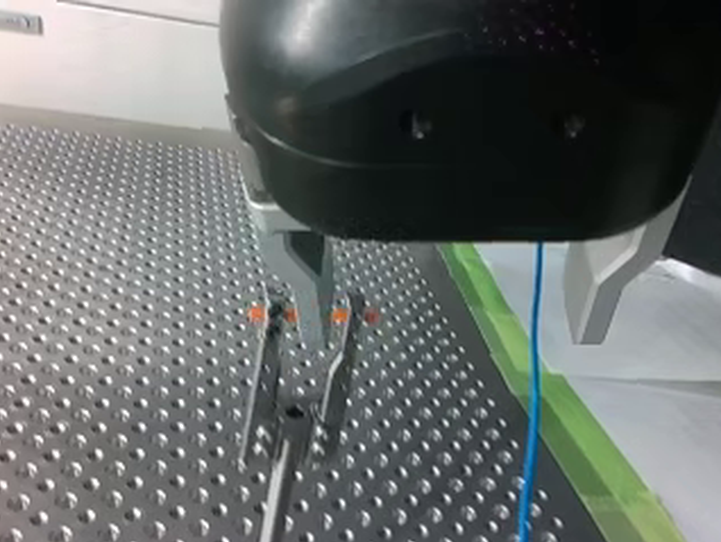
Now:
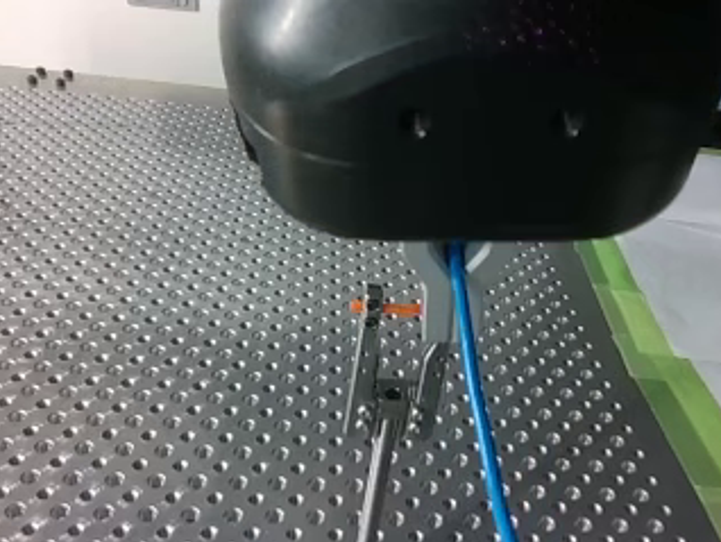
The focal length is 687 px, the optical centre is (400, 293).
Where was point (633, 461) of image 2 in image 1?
[522, 477]
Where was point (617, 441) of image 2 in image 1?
[506, 457]
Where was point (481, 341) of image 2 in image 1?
[366, 366]
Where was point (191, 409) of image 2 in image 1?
[48, 455]
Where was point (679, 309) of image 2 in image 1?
[549, 329]
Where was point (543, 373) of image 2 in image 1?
[429, 394]
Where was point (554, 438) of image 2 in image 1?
[445, 459]
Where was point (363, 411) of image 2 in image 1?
[263, 433]
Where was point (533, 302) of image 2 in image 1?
[415, 326]
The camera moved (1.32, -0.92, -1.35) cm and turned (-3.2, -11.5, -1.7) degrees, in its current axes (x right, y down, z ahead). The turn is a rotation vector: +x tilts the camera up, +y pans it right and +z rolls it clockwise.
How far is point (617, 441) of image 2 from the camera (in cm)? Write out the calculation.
Match in image 1: (506, 457)
Lens distortion: small
With the camera's turn undone = (506, 457) rotated by (3.2, 11.5, 1.7) degrees = (647, 430)
Shift in x = 647 - 617 = 30 px
Pixels from centre = 647 - 400 = 247 px
Depth = (focal length * move right - pixels from centre * move ahead) / shift = (687 * 1.32 - 247 * (-1.35)) / 30 = (906.84 - (-333.45)) / 30 = 1240.29 / 30 = 41.3 cm
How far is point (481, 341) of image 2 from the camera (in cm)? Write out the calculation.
Match in image 1: (366, 366)
Lens distortion: small
With the camera's turn undone = (366, 366) rotated by (3.2, 11.5, 1.7) degrees = (503, 329)
Shift in x = 503 - 481 = 22 px
Pixels from centre = 503 - 400 = 103 px
Depth = (focal length * move right - pixels from centre * move ahead) / shift = (687 * 1.32 - 103 * (-1.35)) / 22 = (906.84 - (-139.05)) / 22 = 1045.89 / 22 = 47.5 cm
